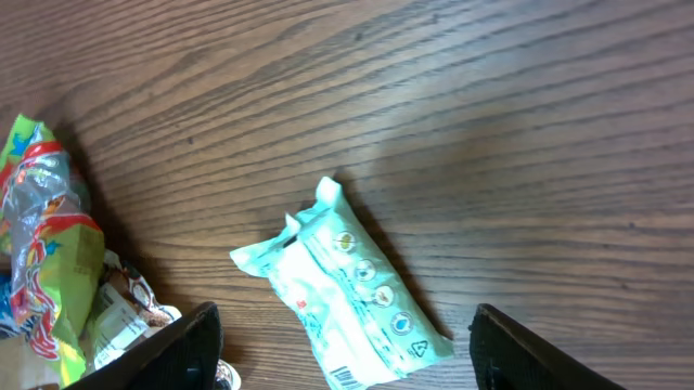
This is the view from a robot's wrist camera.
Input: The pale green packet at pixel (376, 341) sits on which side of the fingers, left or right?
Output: Right.
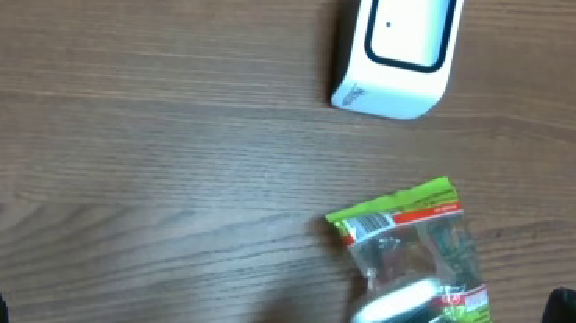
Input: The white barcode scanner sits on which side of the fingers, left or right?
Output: Right.
